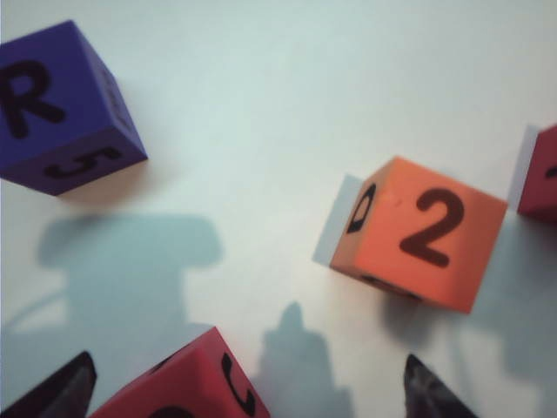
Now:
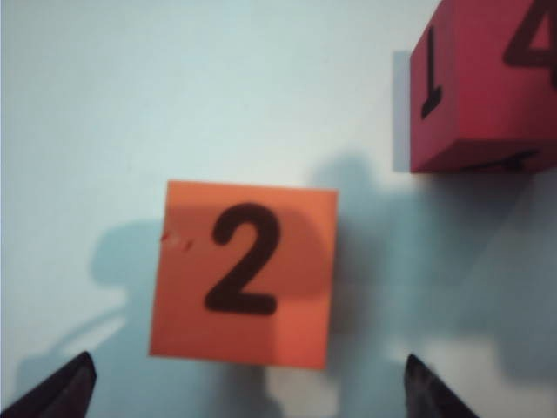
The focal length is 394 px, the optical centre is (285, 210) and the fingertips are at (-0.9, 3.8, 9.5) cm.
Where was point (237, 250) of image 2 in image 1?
[431, 218]
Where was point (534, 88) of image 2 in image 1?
out of view
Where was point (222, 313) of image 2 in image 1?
[410, 255]
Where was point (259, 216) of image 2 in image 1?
[452, 201]
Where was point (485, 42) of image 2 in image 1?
out of view
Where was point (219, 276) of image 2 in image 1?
[414, 231]
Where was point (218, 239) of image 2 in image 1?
[419, 206]
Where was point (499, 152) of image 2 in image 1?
out of view
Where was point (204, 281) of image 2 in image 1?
[403, 230]
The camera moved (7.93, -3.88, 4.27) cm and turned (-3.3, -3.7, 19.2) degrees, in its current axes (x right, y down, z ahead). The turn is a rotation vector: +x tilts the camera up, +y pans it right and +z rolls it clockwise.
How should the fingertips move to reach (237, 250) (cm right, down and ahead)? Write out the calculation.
Same point in image 1: (431, 218)
Lens distortion: small
With the camera's turn undone = (431, 218) rotated by (3.3, 3.7, -19.2) degrees = (451, 141)
Parallax in x = 451 - 237 = 214 px
Pixels from centre = 451 - 285 = 166 px
Depth = (focal length * move right - pixels from centre * move ahead) / parallax = (394 * 7.93 - 166 * 4.27) / 214 = (3124.42 - 708.82) / 214 = 2415.6 / 214 = 11.3 cm
Right of the camera = (x - centre x) * depth / focal length = (237 - 285) * 11.3 / 394 = -1.4 cm
Down from the camera = (y - centre y) * depth / focal length = (250 - 210) * 11.3 / 394 = 1.1 cm
From the fingertips = (right, down, depth) - fingertips = (-1.4, 1.1, 11.3) - (-0.9, 3.8, 9.5) = (-0.5, -2.7, 1.8) cm
Between the fingers? no
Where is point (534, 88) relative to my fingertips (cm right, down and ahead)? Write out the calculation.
Same point in image 1: out of view, so can't triangulate
Depth by eye ≈ 11.4 cm
Right of the camera = (x - centre x) * depth / focal length = (534 - 285) * 11.4 / 394 = 7.2 cm
Down from the camera = (y - centre y) * depth / focal length = (88 - 210) * 11.4 / 394 = -3.5 cm
From the fingertips = (right, down, depth) - fingertips = (7.2, -3.5, 11.4) - (-0.9, 3.8, 9.5) = (8.1, -7.3, 1.9) cm
Between the fingers? no
